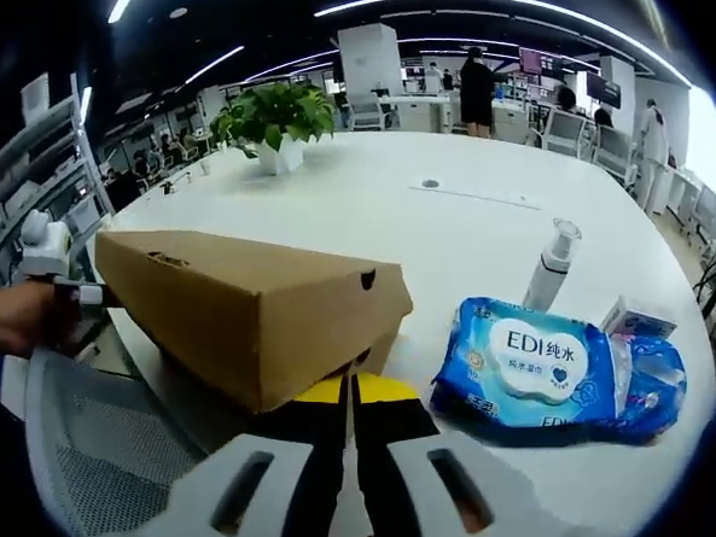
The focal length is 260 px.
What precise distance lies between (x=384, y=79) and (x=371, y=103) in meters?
2.356

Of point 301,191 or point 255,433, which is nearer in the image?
point 255,433

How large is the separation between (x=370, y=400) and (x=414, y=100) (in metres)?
3.335

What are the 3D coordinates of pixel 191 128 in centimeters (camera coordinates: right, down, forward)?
(-416.8, -351.9, 465.3)

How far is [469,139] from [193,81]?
697.9 cm

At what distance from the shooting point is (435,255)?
0.347 m

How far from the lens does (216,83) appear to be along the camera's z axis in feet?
14.644

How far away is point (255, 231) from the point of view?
470mm

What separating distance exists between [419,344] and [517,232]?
27.4 cm

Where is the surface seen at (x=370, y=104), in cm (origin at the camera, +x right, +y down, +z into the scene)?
(17.6, -214.0, 281.8)

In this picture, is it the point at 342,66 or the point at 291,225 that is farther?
the point at 342,66

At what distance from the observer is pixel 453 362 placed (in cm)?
17.9

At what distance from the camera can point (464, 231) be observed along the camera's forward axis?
0.383 m

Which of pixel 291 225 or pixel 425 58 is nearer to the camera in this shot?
pixel 291 225

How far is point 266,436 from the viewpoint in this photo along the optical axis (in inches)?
2.38

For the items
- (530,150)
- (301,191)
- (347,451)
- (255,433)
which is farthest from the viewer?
(530,150)

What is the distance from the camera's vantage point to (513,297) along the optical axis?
268mm

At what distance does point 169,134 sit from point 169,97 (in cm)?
103.9

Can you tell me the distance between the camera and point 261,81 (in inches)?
192.98

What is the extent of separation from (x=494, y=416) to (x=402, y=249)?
264 millimetres

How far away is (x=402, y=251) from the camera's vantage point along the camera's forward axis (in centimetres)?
36.3

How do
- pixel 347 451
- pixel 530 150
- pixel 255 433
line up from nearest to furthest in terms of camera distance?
pixel 255 433 < pixel 347 451 < pixel 530 150

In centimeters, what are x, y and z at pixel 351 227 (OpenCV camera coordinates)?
(-1.0, -7.0, 43.0)
